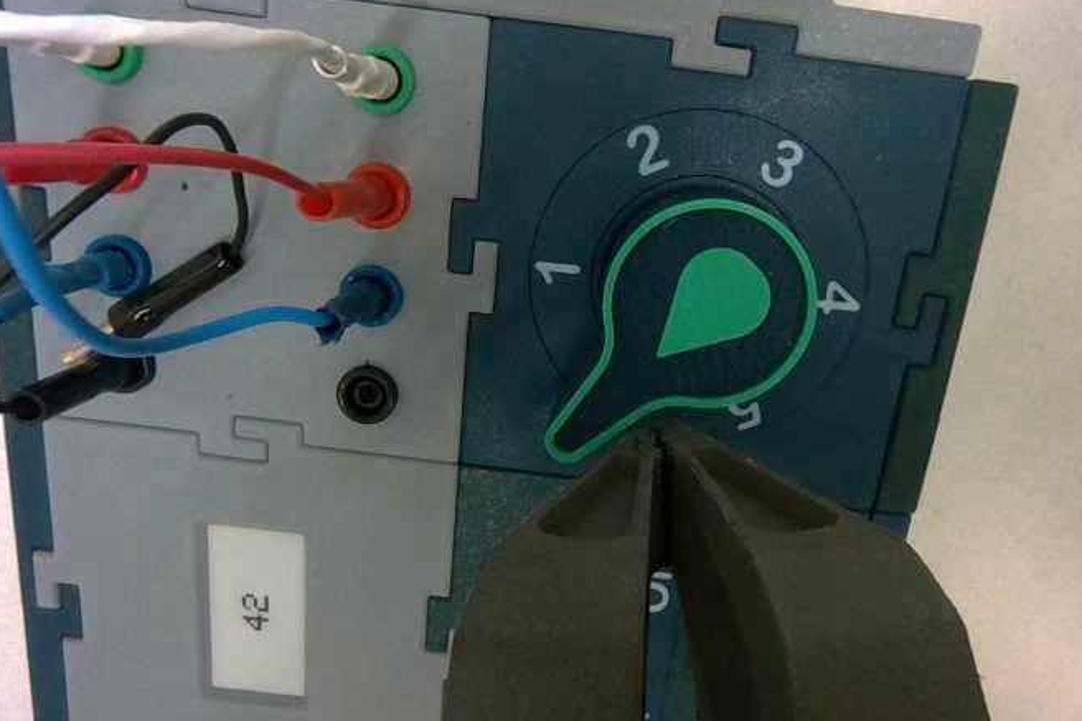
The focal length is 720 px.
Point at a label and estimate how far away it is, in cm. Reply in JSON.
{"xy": [254, 556], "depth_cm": 17.7}
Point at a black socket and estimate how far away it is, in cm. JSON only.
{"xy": [366, 390], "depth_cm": 16.4}
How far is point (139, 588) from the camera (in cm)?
17.9
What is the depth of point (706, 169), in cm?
15.1
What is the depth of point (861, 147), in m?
0.15
